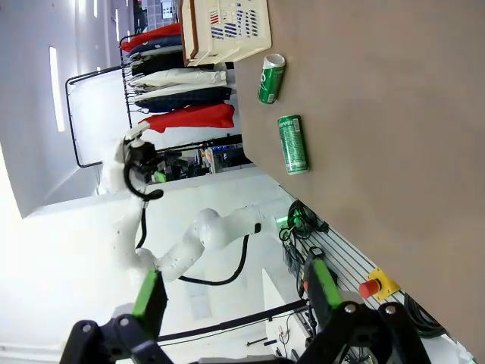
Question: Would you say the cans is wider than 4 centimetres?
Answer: Yep.

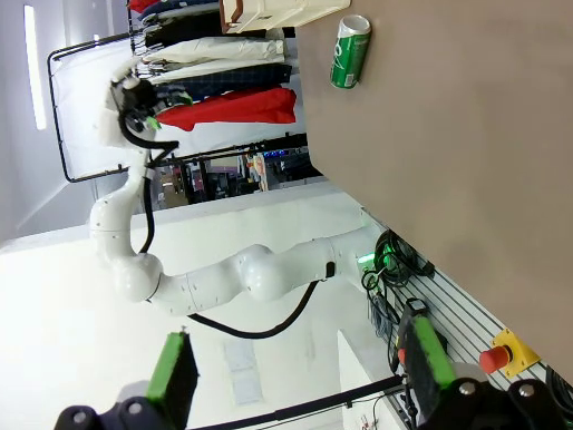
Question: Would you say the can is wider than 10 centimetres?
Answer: Nope.

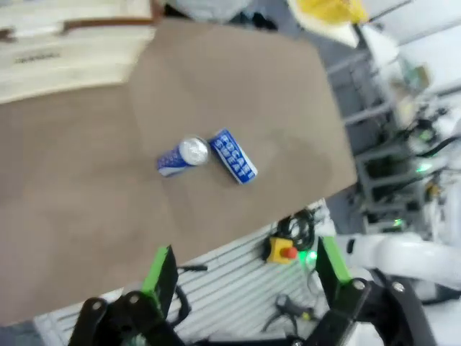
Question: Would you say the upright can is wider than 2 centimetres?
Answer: Yep.

